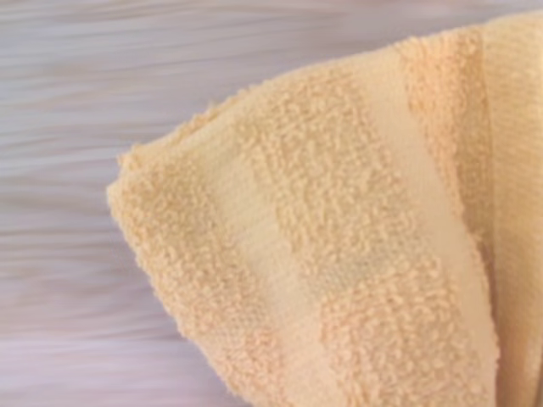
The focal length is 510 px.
- camera to the spot at pixel x=140, y=298 distance pls
Give it in metres.
- 0.164 m
- camera to the spot at pixel x=85, y=281 distance pls
Give it in metres.
- 0.166 m
- camera to the spot at pixel x=176, y=393 distance pls
Give it in metres.
- 0.161 m
- camera to the spot at pixel x=50, y=30 distance pls
Give it in metres.
- 0.173 m
- camera to the spot at pixel x=99, y=249 distance pls
Give it in metres.
- 0.166 m
- camera to the spot at pixel x=232, y=51 distance pls
Give it in metres.
- 0.169 m
- Estimate how far the spot at pixel x=85, y=281 lies from the spot at pixel x=76, y=86 in the physical scene. Give it in metres.
- 0.065 m
